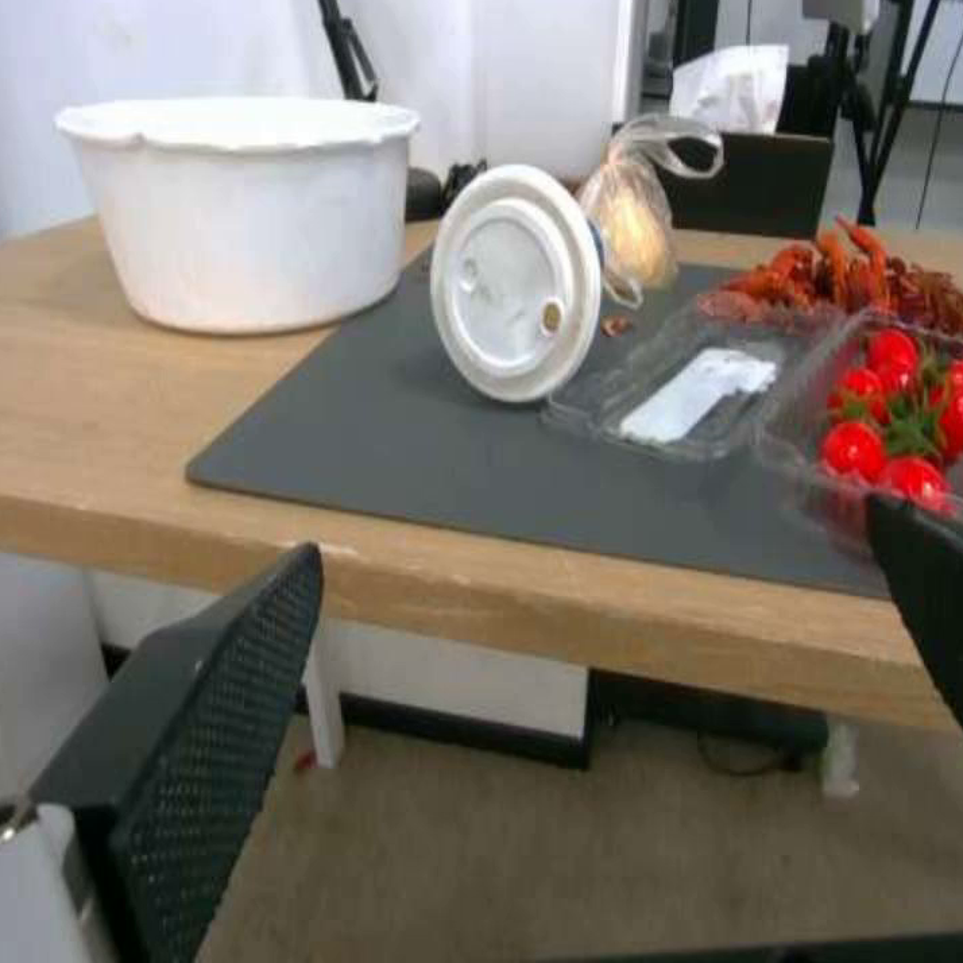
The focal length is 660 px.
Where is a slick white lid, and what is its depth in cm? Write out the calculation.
Position in the image: (517, 283)
Edges: (429, 284), (603, 284)
Apparent span = 603 - 429 = 174 px
Physical span ≈ 9.0 cm
Depth = focal length × physical span / apparent span = 660 × 9.0 / 174 = 34.1 cm
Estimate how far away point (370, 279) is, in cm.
45.4
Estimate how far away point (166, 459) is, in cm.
30.6
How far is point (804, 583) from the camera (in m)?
0.246
